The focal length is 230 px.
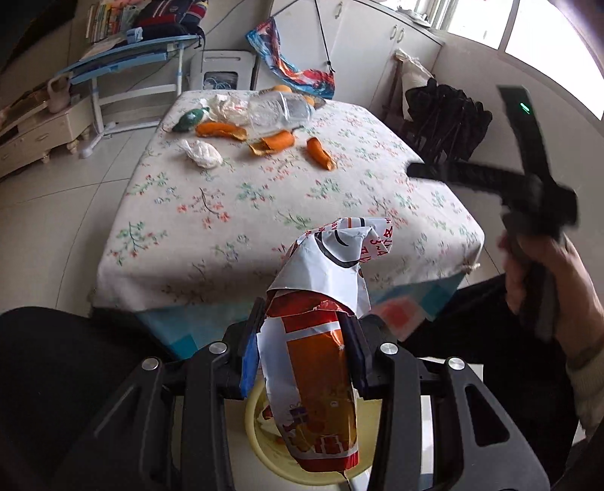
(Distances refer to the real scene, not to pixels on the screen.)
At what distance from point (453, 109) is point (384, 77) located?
2.035ft

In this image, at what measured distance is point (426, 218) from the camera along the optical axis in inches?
10.82

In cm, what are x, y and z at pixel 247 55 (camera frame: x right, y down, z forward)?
(-29.1, -103.8, 93.6)

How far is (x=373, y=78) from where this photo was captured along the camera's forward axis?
3.919ft

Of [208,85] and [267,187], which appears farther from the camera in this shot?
[208,85]

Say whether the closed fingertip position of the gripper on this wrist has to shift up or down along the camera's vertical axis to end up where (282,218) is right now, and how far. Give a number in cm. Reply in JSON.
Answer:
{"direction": "up", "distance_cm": 5.9}

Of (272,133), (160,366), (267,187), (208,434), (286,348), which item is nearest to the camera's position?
(208,434)

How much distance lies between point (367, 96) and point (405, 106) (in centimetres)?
27.5

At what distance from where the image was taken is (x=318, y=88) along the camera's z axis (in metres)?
1.151

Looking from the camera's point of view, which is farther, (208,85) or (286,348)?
(208,85)

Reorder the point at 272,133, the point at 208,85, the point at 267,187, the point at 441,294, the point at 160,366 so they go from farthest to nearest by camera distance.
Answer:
1. the point at 208,85
2. the point at 441,294
3. the point at 272,133
4. the point at 267,187
5. the point at 160,366

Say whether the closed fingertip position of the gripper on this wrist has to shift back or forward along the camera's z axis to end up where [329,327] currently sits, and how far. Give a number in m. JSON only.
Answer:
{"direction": "back", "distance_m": 0.041}

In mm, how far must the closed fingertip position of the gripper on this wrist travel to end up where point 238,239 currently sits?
87

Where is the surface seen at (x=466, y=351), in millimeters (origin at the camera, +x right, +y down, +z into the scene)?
(291, 186, 302)

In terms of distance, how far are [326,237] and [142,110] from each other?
1.727 meters

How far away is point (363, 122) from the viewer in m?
0.478

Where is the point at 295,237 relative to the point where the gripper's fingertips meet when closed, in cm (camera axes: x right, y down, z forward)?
(-0.4, -4.2, 7.4)

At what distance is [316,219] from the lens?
22.6cm

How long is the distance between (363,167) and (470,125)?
98.8cm

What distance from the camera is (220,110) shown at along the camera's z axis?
0.307 m

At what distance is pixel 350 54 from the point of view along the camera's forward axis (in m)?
1.041

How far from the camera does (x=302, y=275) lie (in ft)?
0.341

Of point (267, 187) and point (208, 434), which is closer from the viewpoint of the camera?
point (208, 434)

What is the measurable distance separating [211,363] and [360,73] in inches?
64.21

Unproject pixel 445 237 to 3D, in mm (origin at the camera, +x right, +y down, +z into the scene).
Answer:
(185, -11, 257)

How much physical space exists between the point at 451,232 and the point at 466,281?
84.6 centimetres

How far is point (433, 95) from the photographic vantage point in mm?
907
